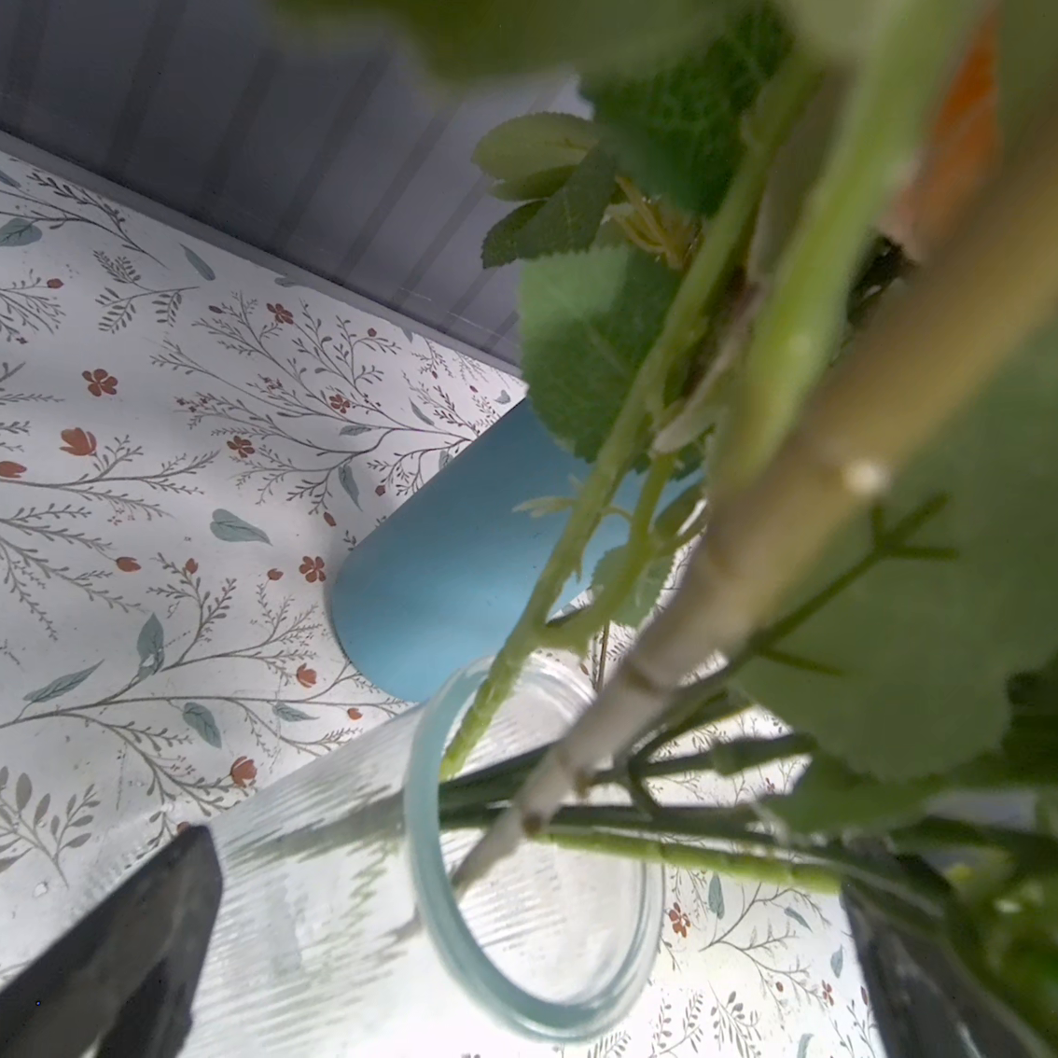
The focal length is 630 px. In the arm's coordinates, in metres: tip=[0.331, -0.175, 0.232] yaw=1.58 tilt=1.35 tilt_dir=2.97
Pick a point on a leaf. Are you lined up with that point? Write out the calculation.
Leaf: at (231, 531)
Where the gripper would land if lowered straight down: (523, 862)
Gap right in the image ≈ -0.029 m
Gap up in the image ≈ 0.203 m
Image right, in the arm's axes = (cos(yaw), sin(yaw)) = (cos(1.58), sin(1.58)) = (-0.009, 1.000)
Image up, in the arm's axes = (-sin(yaw), cos(yaw)) = (-1.000, -0.009)
Move = gap right × image right + gap up × image up = -0.029 × (-0.009, 1.000) + 0.203 × (-1.000, -0.009) = (-0.203, -0.031) m
New position = tip + move = (0.331, -0.175) + (-0.203, -0.031) = (0.128, -0.206) m
Distance to move = √((-0.203)² + (-0.031)²) = 0.205 m
Lined up (within 0.02 m)? 0.205 ≥ 0.02, so no
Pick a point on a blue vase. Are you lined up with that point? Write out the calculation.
Blue vase: at (430, 589)
Where the gripper would land if lowered straight down: (523, 862)
Gap right in the image ≈ 0.052 m (measured in the arm's xy plane; from this camera angle, the point appears left of the landing spot)
Gap up in the image ≈ 0.159 m
Image right, in the arm's axes = (cos(yaw), sin(yaw)) = (cos(1.58), sin(1.58)) = (-0.009, 1.000)
Image up, in the arm's axes = (-sin(yaw), cos(yaw)) = (-1.000, -0.009)
Move = gap right × image right + gap up × image up = 0.052 × (-0.009, 1.000) + 0.159 × (-1.000, -0.009) = (-0.159, 0.051) m
New position = tip + move = (0.331, -0.175) + (-0.159, 0.051) = (0.172, -0.124) m
Distance to move = √((-0.159)² + 0.051²) = 0.167 m
Lined up (within 0.02 m)? 0.167 ≥ 0.02, so no
